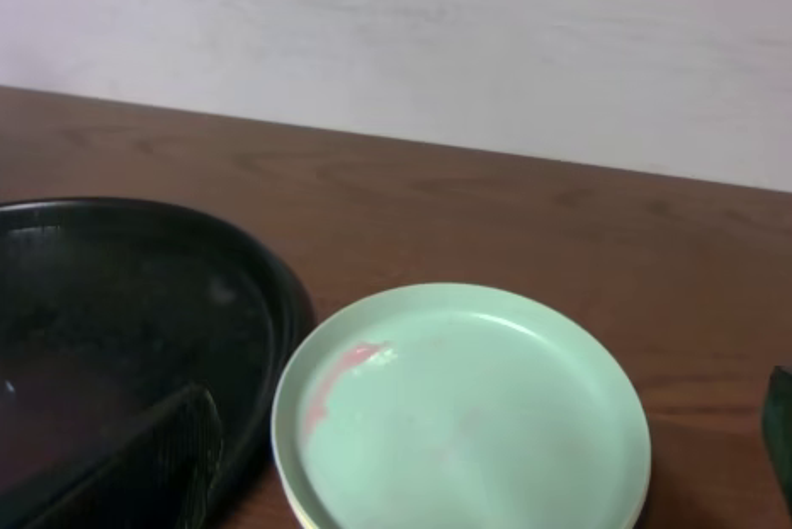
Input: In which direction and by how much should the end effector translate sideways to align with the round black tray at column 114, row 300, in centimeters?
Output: I need to move sideways to line up with the round black tray, and the move is 24 centimeters left.
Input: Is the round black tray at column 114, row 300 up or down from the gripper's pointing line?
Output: In the tool frame, pointing straight at the round black tray at column 114, row 300 requires the gripper to move down.
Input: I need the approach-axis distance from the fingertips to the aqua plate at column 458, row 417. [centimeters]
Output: To be level with the aqua plate, the gripper must still advance 15 centimeters.
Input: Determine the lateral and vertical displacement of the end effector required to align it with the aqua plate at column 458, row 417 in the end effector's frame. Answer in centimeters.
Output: The alignment correction needed for the aqua plate at column 458, row 417 in gripper coordinates is 1 centimeter left and 15 centimeters down.
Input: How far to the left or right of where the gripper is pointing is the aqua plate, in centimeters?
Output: The sideways correction needed to align the end effector with the aqua plate is 1 centimeter left.
